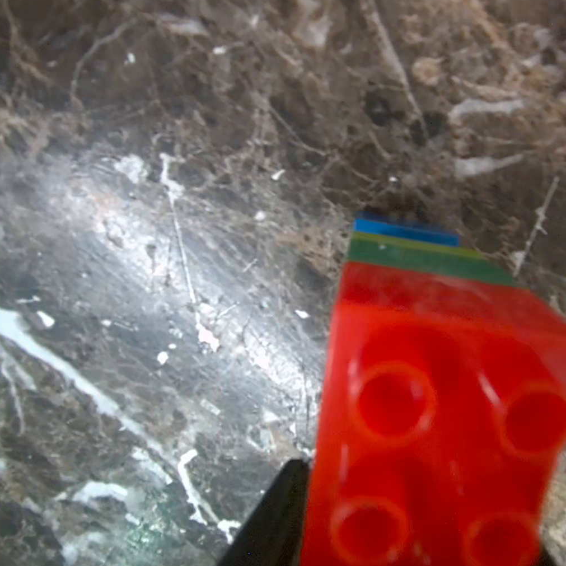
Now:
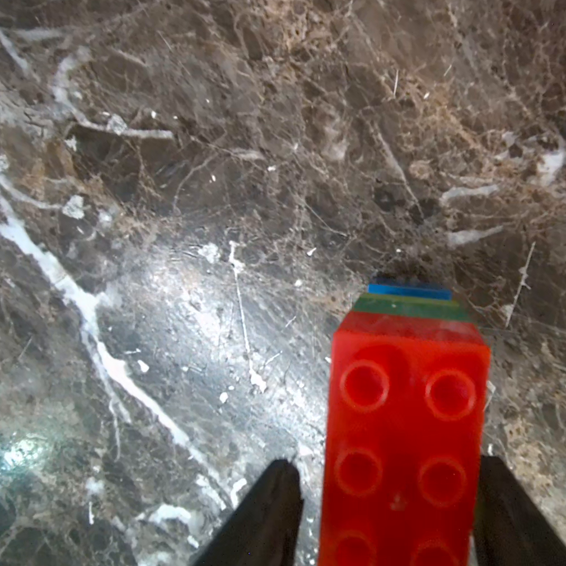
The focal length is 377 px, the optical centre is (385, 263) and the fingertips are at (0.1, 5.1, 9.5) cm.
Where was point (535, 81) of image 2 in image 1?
out of view
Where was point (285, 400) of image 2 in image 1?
[244, 360]
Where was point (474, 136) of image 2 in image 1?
[500, 30]
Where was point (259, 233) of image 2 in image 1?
[203, 144]
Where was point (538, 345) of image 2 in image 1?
[547, 299]
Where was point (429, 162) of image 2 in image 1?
[439, 61]
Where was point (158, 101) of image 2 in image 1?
out of view
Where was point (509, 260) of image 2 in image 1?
[525, 198]
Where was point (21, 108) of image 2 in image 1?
out of view
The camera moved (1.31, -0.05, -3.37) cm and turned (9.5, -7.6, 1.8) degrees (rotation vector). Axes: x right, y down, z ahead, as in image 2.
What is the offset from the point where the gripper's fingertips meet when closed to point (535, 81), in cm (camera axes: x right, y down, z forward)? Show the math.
Same point in image 1: out of view, so can't triangulate
Depth ≈ 15.2 cm
Right of the camera ≈ 6.1 cm
Down from the camera ≈ -6.8 cm
Offset = (right, down, depth) - fingertips = (6.1, -6.8, 15.2) - (0.1, 5.1, 9.5) = (6.0, -11.9, 5.7) cm
Between the fingers? no
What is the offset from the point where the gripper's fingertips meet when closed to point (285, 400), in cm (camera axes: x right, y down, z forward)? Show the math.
Same point in image 1: (244, 360)
Lens distortion: small, but non-square pixels can throw off triangulation
Depth ≈ 16.7 cm
Right of the camera ≈ -4.4 cm
Down from the camera ≈ 5.7 cm
Offset = (right, down, depth) - fingertips = (-4.4, 5.7, 16.7) - (0.1, 5.1, 9.5) = (-4.5, 0.6, 7.2) cm
Between the fingers? no
